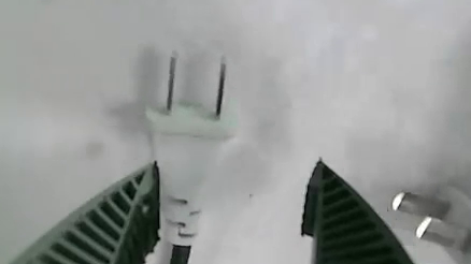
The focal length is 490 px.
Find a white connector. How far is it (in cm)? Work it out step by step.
Location: (190, 133)
Endpoints: (154, 153), (225, 142)
Apparent size = √((225 − 154)² + (153 − 142)²) = 72 px
True size ≈ 2.0 cm
Depth = focal length × true size ÷ apparent size = 490 × 2.0 ÷ 72 = 13.6 cm
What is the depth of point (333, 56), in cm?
12.5
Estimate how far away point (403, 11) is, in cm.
12.1
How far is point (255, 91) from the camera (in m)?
0.129
